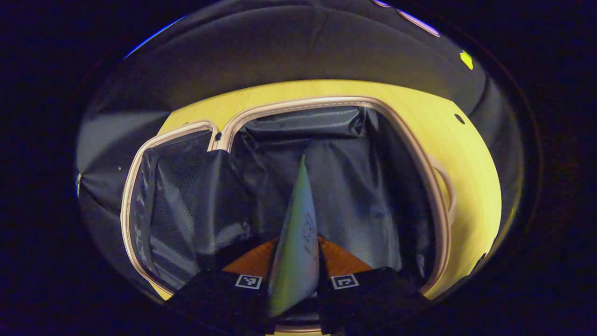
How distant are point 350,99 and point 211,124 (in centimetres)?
19.8

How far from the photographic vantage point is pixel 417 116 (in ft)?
0.865

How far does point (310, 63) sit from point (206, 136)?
0.251 m

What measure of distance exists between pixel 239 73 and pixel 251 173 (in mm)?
241

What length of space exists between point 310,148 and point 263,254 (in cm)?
16.4

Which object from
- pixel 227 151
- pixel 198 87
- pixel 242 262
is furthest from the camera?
pixel 198 87

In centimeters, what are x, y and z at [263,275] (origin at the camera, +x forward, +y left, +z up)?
(7.0, 2.1, -7.3)

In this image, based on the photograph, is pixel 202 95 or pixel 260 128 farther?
pixel 202 95

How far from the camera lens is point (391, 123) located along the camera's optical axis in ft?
0.517

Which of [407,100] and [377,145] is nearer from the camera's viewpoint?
[377,145]

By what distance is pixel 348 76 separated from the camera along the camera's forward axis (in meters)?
0.258

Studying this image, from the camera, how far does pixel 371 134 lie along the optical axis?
0.195 m

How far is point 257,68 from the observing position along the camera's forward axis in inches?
8.75

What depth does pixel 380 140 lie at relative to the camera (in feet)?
0.603

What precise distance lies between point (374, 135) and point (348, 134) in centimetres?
4.1

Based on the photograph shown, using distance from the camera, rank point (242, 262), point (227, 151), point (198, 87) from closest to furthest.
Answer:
point (242, 262)
point (227, 151)
point (198, 87)

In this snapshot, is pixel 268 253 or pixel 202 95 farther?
pixel 202 95

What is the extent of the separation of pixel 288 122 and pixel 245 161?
0.272 feet

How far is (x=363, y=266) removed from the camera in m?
0.073

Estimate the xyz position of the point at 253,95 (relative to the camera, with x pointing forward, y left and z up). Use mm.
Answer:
(293, 101, 199)

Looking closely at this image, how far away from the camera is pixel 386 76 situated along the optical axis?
0.794 ft

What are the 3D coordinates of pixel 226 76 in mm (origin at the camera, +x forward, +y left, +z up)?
(225, 149, 226)

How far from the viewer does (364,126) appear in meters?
0.196
